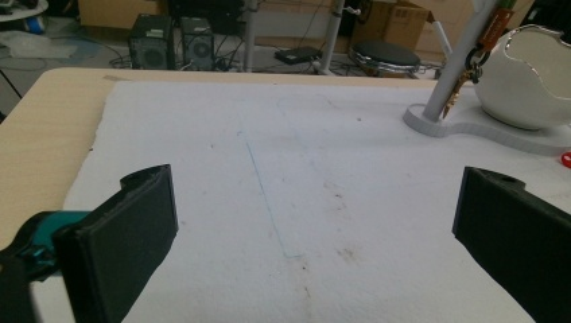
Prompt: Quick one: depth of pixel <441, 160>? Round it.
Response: 31 cm

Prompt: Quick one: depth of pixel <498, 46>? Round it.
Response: 36 cm

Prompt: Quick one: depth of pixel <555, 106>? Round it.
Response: 32 cm

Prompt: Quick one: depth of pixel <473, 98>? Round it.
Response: 43 cm

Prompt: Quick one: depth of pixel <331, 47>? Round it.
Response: 204 cm

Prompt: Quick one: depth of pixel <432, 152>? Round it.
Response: 32 cm

